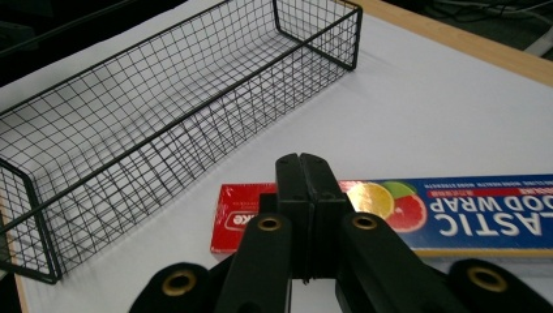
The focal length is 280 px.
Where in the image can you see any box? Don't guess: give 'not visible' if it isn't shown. <416, 211>
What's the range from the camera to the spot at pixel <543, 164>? 25.1 cm
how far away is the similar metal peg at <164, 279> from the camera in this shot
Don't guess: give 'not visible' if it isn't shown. not visible
